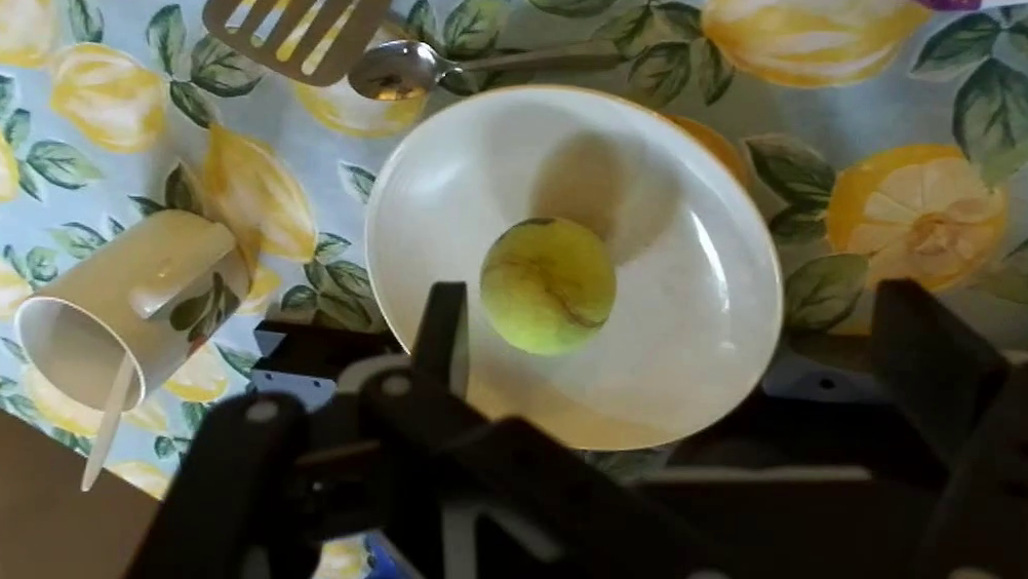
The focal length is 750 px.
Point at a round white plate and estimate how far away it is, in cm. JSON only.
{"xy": [539, 151], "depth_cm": 37.1}
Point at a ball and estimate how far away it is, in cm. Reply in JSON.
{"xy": [548, 267], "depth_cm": 34.0}
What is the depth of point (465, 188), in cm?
39.3
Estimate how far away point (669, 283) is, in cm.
38.9
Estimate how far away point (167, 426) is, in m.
0.595
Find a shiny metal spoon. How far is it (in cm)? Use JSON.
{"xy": [401, 67], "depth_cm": 35.8}
